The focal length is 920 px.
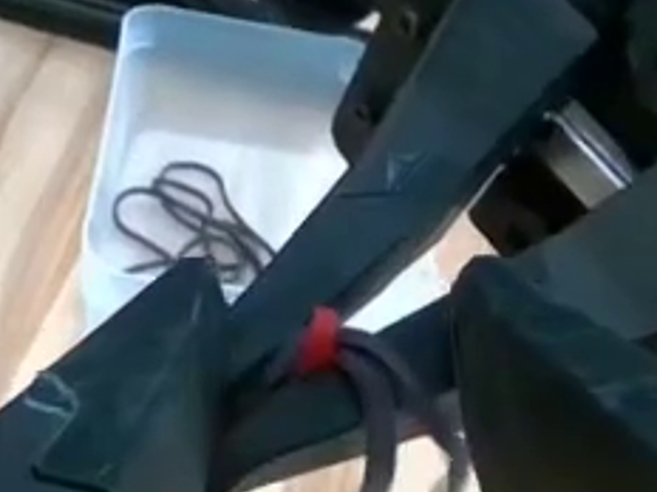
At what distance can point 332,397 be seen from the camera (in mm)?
111

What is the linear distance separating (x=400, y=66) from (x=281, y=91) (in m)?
0.330

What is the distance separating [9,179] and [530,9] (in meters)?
0.339

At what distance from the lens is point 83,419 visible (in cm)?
6.8

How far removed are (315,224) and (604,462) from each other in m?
0.054

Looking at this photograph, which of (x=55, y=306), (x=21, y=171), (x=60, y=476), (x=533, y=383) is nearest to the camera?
(x=60, y=476)

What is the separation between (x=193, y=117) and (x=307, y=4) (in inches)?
11.53

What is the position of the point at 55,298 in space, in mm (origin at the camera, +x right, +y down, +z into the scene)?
(-111, 21, 370)

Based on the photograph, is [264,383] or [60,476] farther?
[264,383]

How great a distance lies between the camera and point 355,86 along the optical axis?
0.160 metres

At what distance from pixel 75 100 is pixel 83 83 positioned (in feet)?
0.056

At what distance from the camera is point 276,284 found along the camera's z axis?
11.6 cm

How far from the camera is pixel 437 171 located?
0.405 feet

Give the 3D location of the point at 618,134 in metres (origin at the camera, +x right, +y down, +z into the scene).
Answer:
(0.044, -0.017, 0.143)

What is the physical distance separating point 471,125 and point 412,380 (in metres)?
0.036

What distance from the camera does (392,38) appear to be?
0.146m

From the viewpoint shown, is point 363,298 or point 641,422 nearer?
point 641,422

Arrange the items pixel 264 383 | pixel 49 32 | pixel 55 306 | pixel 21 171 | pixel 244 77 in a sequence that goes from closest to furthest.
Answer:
pixel 264 383 < pixel 55 306 < pixel 21 171 < pixel 244 77 < pixel 49 32

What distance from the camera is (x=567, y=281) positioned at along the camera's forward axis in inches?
4.73

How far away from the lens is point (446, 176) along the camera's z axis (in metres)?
0.123

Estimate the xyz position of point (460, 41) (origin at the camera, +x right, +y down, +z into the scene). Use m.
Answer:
(0.018, -0.028, 0.126)

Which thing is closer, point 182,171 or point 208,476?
point 208,476

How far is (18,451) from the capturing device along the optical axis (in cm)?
6.3
